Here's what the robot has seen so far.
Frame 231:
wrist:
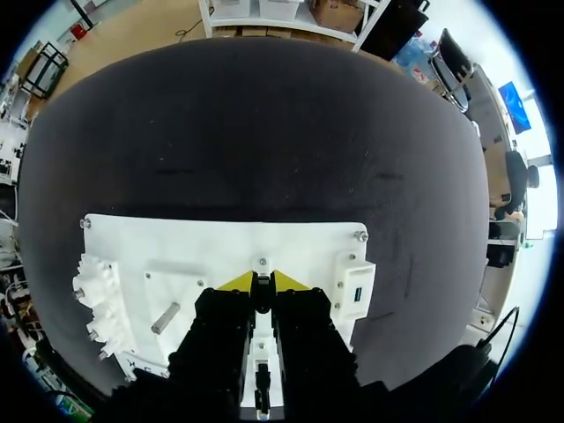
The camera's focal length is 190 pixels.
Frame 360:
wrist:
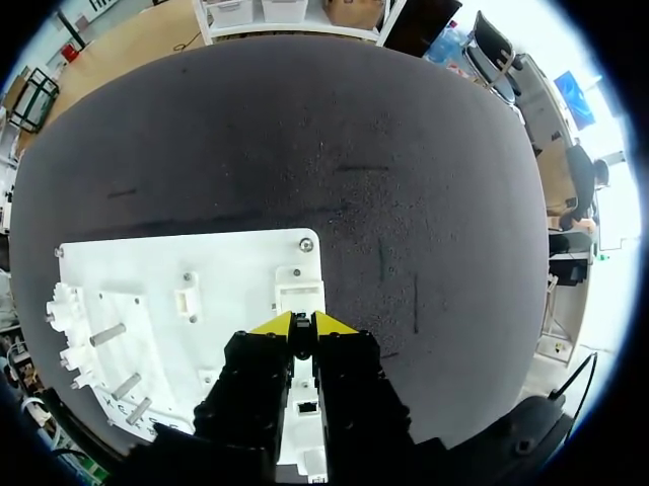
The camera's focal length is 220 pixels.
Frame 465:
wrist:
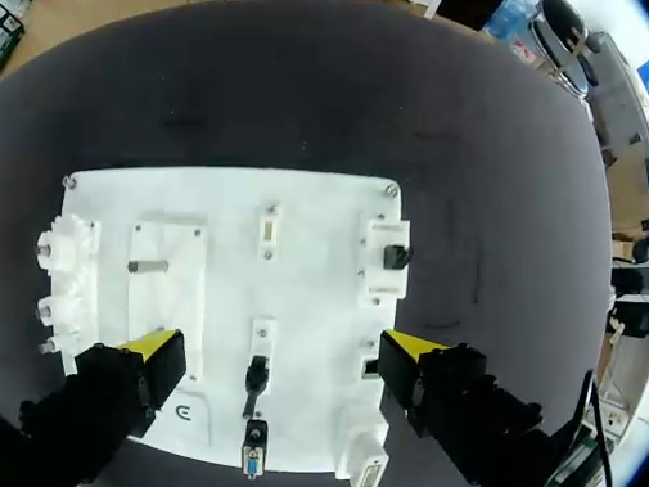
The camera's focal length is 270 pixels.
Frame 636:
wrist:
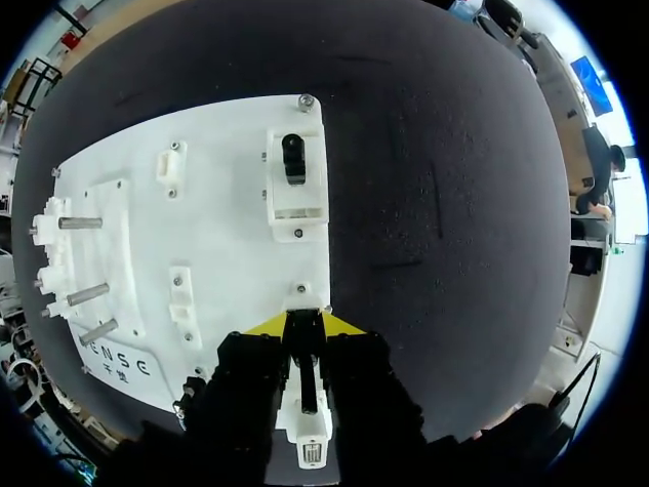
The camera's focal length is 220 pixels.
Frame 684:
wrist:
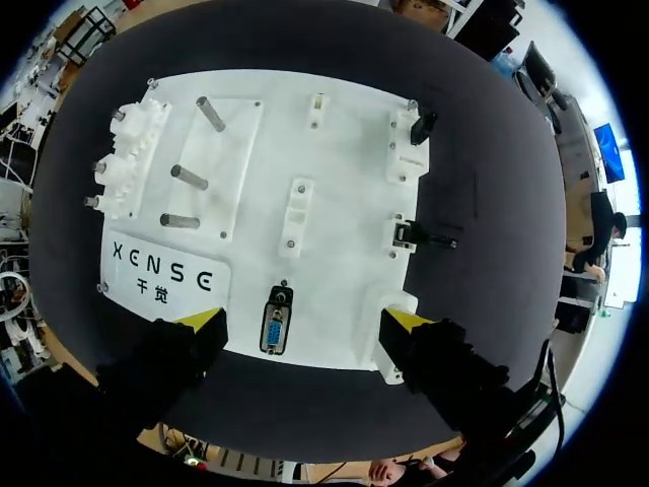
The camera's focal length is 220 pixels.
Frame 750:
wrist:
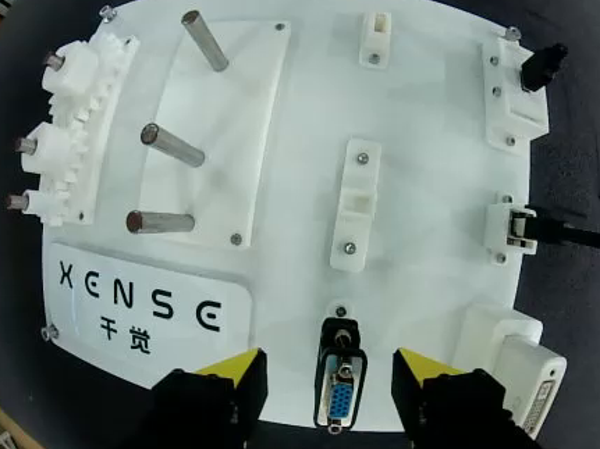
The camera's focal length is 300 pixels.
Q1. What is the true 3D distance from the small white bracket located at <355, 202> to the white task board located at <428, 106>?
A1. about 6.4 cm

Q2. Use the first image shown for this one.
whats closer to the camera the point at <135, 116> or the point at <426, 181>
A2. the point at <135, 116>

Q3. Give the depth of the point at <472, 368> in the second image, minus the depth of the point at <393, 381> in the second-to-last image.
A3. 7.4 cm

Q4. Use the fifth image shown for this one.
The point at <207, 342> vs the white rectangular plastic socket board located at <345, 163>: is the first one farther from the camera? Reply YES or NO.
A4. NO

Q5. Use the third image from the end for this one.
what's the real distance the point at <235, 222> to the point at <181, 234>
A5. about 3.9 cm

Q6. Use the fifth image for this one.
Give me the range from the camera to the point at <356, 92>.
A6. about 16.2 cm

